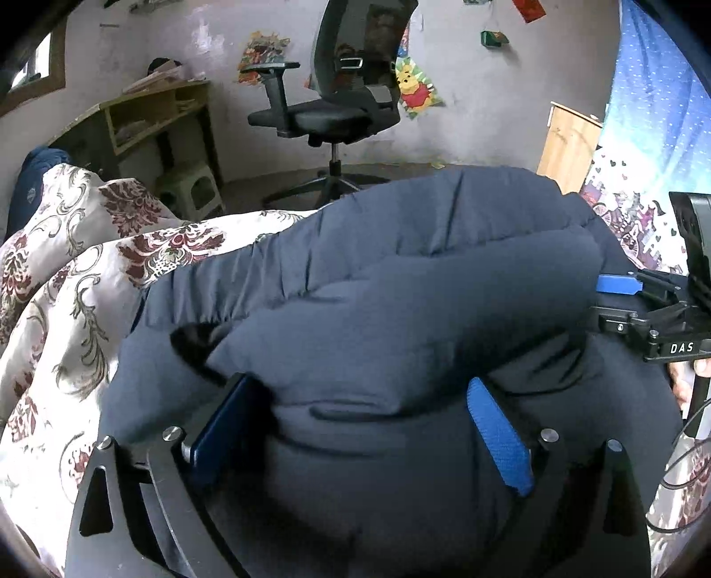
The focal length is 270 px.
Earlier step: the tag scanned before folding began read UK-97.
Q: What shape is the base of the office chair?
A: Star-shaped, with spreading legs
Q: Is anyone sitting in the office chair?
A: No, it's empty.
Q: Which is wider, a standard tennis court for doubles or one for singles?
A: A doubles tennis court is wider than a singles court.
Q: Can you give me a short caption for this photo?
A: Grippers hold a bunched-up dark padded item over a floral-patterned cover in a room with an office chair.
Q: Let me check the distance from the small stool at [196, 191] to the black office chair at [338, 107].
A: About 31.6 inches.
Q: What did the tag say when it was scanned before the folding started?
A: The scanned tag read UK-97.
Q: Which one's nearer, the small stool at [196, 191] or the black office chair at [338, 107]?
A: That would be the black office chair.
